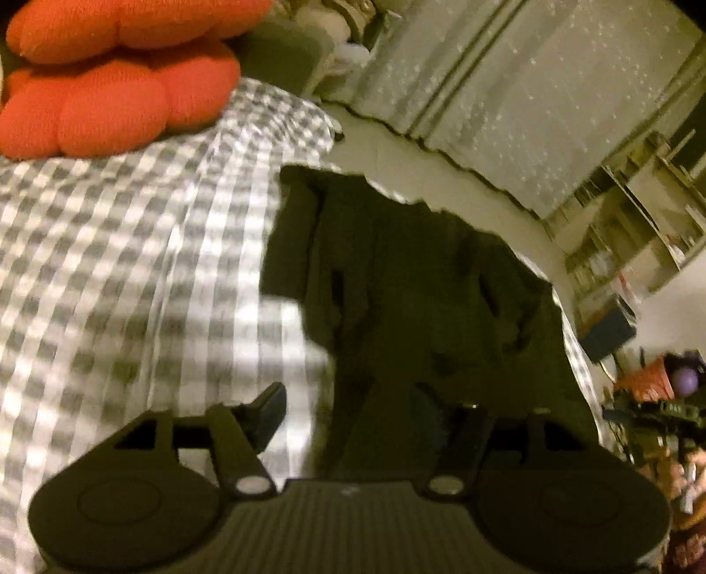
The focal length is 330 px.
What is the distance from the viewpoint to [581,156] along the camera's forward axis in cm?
154.2

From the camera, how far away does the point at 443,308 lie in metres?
0.30

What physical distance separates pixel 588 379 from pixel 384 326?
393mm

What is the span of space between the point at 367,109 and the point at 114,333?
1760 millimetres

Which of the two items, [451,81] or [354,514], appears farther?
[451,81]

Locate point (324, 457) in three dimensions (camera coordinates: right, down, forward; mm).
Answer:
(-15, 89, 192)

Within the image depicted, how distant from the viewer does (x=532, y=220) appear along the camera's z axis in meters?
1.97

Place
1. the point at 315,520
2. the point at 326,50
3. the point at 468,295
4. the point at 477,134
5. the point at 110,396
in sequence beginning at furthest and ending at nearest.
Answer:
the point at 477,134 > the point at 326,50 > the point at 468,295 > the point at 110,396 > the point at 315,520

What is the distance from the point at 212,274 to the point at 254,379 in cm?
8.5

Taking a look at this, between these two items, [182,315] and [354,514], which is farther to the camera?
[182,315]

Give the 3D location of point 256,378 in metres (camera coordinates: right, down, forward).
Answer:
(-0.058, 0.041, 0.200)

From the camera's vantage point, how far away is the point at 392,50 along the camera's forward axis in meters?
1.25

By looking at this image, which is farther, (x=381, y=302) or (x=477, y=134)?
(x=477, y=134)

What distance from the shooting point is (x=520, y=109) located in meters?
1.40

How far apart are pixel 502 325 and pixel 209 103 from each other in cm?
41.7

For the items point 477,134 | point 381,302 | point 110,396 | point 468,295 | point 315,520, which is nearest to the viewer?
point 315,520

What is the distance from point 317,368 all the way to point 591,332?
61.59 inches

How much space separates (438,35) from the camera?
1160mm

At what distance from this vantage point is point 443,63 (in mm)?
1280

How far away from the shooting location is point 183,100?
10.53 inches

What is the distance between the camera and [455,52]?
121.5 centimetres

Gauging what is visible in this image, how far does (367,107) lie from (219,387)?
1767 mm

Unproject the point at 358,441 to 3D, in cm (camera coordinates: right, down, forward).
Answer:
(0.6, 8.0, 19.6)
